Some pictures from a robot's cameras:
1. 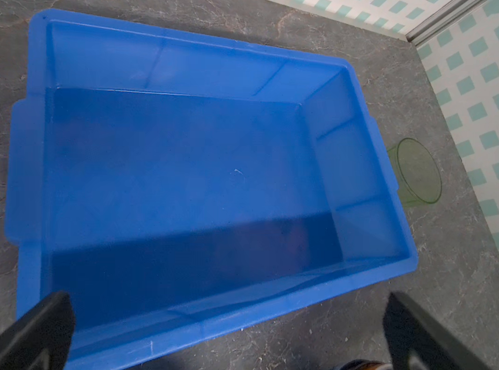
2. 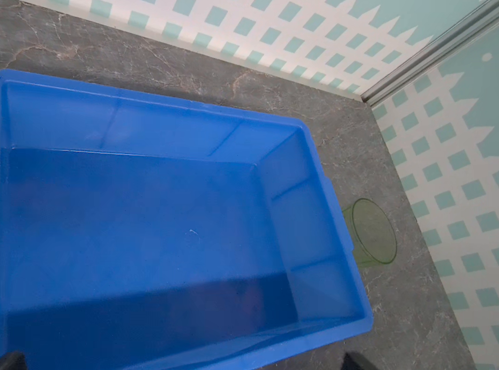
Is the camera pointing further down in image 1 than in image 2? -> Yes.
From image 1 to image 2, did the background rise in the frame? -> No.
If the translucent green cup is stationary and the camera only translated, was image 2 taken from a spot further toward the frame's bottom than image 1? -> No.
